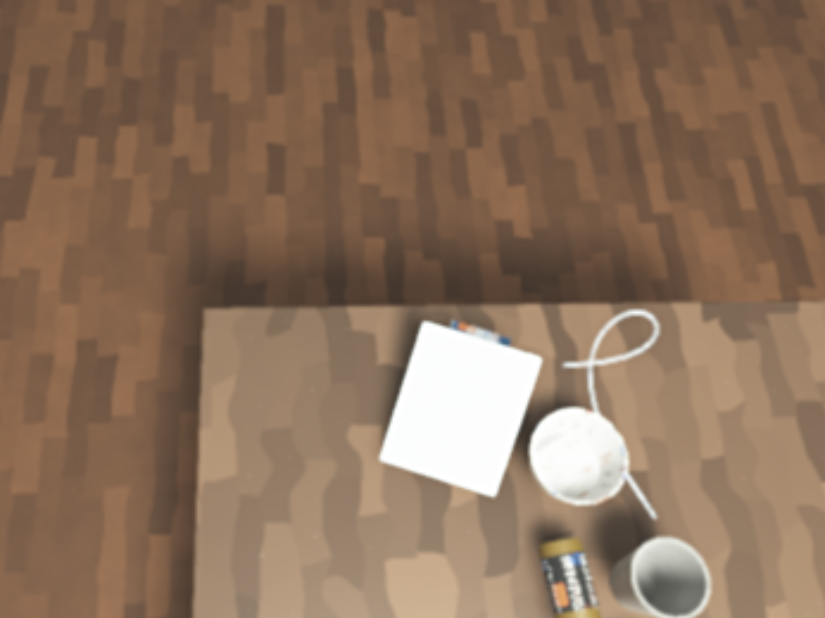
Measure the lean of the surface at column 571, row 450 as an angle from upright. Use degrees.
89 degrees.

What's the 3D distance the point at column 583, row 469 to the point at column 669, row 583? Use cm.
16.1 cm.

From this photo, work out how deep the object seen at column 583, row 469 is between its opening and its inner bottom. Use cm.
5.0 cm.

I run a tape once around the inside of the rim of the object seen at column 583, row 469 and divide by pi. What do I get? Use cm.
11.3 cm.

